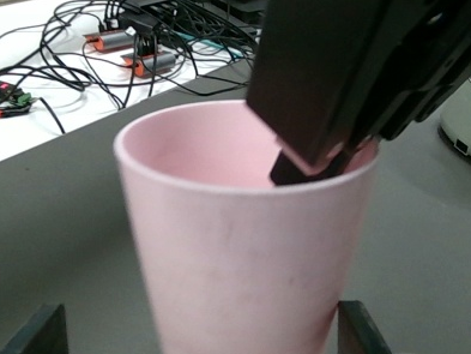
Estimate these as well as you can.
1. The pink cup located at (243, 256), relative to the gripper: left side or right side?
right
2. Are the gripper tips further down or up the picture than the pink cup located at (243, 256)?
down
